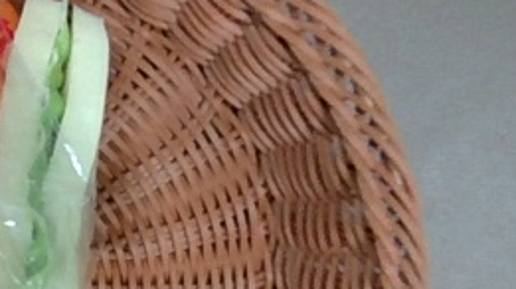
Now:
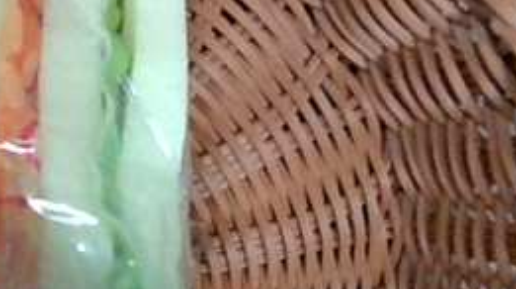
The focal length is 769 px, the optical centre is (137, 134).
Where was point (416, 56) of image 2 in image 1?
[271, 100]
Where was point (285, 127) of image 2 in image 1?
[185, 152]
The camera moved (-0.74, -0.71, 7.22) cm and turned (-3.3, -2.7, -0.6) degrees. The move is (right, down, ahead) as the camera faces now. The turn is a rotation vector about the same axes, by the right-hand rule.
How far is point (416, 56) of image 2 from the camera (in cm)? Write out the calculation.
Same point in image 1: (271, 100)
Lens distortion: small
Without the rotation = (271, 100) rotated by (3.3, 2.7, 0.6) degrees = (310, 57)
Disparity in x = 310 - 416 = -106 px
Pixels from centre = 310 - 137 = 173 px
Depth = (focal length * move right - pixels from centre * move ahead) / disparity = (769 * (-0.74) - 173 * 7.22) / (-106) = (-569.06 - 1249.06) / (-106) = -1818.12 / (-106) = 17.2 cm
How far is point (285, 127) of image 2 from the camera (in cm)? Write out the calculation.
Same point in image 1: (185, 152)
Lens distortion: small
Without the rotation = (185, 152) rotated by (3.3, 2.7, 0.6) degrees = (222, 108)
Disparity in x = 222 - 285 = -63 px
Pixels from centre = 222 - 137 = 85 px
Depth = (focal length * move right - pixels from centre * move ahead) / disparity = (769 * (-0.74) - 85 * 7.22) / (-63) = (-569.06 - 613.7) / (-63) = -1182.76 / (-63) = 18.8 cm
